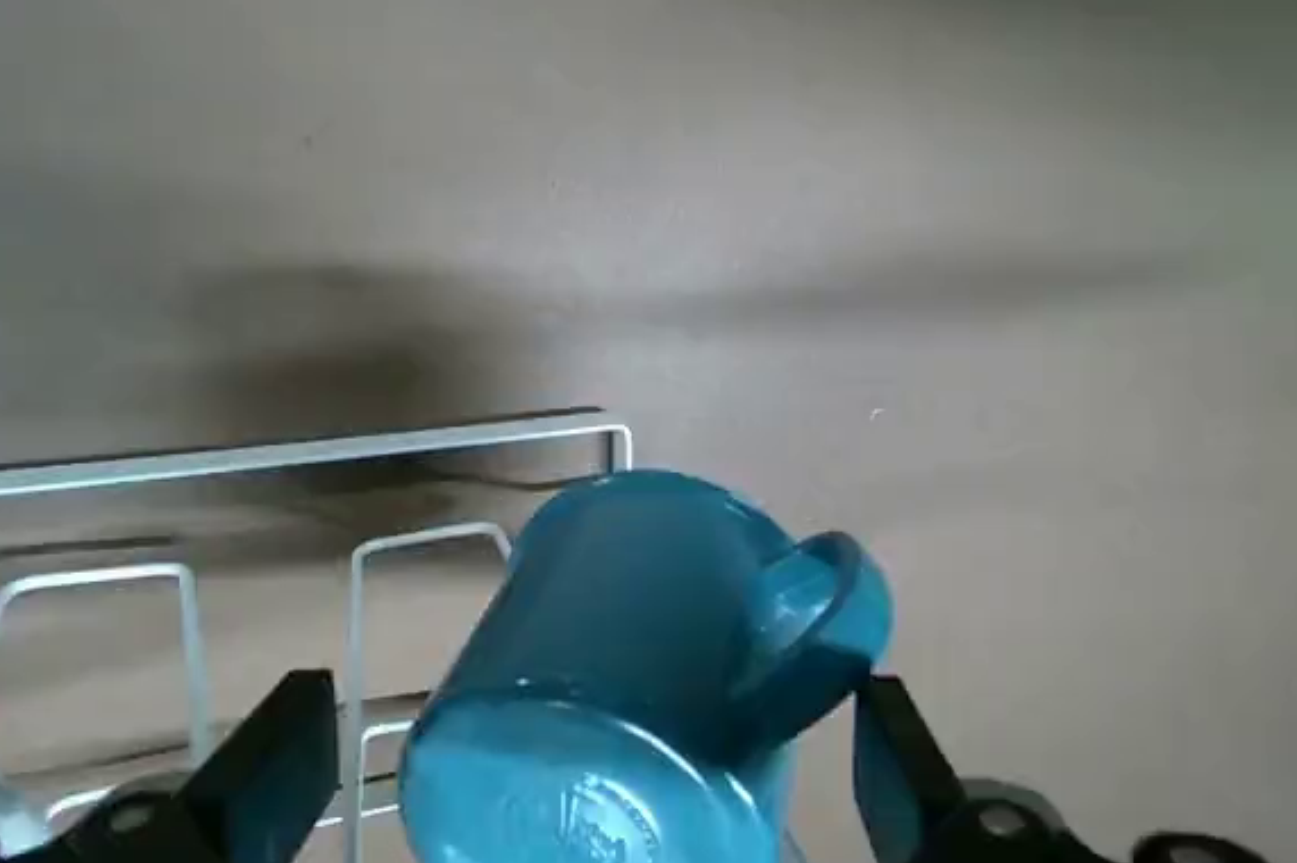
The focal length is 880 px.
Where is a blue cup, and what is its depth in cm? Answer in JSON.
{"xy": [593, 764], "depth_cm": 13.4}
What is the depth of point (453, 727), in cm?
14.0
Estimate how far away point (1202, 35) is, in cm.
33.6
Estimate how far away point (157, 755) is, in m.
0.269
